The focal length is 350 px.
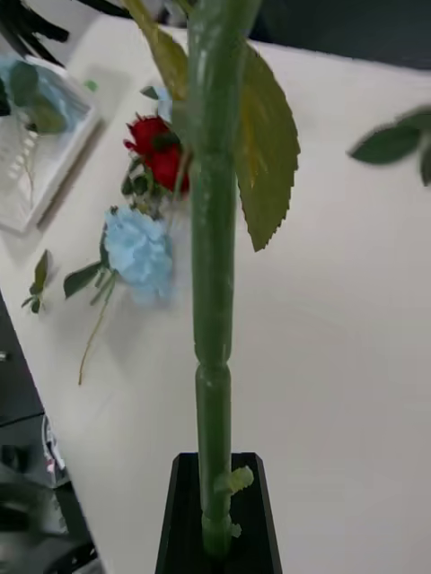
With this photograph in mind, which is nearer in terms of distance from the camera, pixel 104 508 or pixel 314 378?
pixel 314 378

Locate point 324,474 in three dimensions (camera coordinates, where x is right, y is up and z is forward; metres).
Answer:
(0.110, -0.181, 0.339)

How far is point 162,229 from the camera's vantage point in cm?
53.2

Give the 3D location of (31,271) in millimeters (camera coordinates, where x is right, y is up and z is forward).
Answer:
(-408, 39, 800)

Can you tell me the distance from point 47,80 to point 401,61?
116.3 cm

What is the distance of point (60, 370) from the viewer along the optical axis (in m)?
0.633

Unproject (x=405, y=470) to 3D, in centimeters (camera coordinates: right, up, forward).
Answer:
(16.9, -15.8, 30.3)

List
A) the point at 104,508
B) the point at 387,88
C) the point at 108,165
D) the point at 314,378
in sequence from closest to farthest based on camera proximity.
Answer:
1. the point at 314,378
2. the point at 387,88
3. the point at 104,508
4. the point at 108,165

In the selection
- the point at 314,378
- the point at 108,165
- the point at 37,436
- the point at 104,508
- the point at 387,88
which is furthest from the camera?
the point at 37,436

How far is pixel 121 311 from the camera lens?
1.892 ft

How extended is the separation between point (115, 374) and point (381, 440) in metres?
0.379

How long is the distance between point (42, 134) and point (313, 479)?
100.4cm

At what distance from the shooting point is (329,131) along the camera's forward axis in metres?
0.437

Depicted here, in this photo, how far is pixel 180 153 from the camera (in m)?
0.507

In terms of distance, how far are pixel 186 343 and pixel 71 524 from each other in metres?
0.423

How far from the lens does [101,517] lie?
0.487 metres

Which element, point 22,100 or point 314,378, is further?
point 22,100

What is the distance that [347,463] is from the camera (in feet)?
1.082

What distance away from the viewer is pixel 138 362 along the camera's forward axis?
524 mm

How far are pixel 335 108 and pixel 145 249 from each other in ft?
1.005

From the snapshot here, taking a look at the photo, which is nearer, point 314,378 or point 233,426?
point 314,378

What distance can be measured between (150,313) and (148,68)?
543 millimetres

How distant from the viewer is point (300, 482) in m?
0.350
